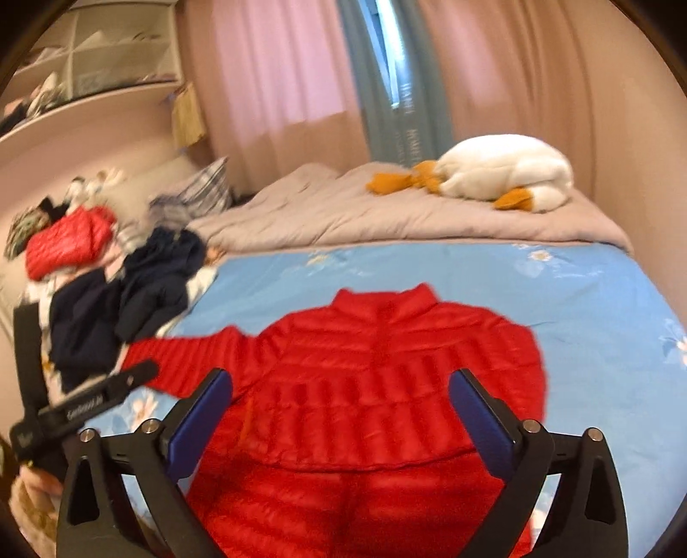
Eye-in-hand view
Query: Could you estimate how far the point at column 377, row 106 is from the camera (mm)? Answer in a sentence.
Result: Looking through the camera, the point at column 377, row 106 is about 1090 mm away.
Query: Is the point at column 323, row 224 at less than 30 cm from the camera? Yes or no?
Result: No.
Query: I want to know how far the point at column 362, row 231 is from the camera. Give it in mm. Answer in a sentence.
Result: The distance between the lens and the point at column 362, row 231 is 747 mm.
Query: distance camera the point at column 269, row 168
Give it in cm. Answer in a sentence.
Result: Seen from the camera, the point at column 269, row 168 lies at a depth of 146.9 cm.
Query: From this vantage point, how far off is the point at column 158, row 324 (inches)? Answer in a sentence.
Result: The point at column 158, row 324 sits 22.8 in from the camera.
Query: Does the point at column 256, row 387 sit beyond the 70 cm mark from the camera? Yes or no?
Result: No.
